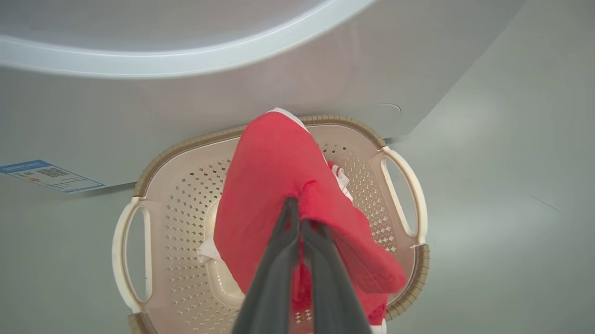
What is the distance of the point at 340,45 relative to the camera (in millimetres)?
166

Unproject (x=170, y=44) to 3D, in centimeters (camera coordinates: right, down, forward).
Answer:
(-8.3, -8.7, 14.5)

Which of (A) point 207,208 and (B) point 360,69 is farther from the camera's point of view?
(A) point 207,208

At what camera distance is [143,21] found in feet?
0.419

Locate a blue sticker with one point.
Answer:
(46, 174)

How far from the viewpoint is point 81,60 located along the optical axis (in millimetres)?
145

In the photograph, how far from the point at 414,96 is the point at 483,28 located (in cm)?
9.8

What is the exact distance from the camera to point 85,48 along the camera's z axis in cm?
13.7

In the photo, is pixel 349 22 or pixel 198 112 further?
pixel 198 112

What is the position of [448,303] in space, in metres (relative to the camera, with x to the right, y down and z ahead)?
(0.246, 0.206, 0.355)

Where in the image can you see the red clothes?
[274,171]

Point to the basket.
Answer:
(186, 148)

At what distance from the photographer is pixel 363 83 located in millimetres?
219

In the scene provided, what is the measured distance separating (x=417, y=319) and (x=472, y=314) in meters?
0.110

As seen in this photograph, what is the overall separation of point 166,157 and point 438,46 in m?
0.282

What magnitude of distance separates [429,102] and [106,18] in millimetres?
319

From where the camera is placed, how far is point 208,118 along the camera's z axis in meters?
0.234

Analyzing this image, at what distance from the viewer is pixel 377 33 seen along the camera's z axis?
158mm

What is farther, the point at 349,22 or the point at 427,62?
the point at 427,62

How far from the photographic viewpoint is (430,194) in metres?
0.408
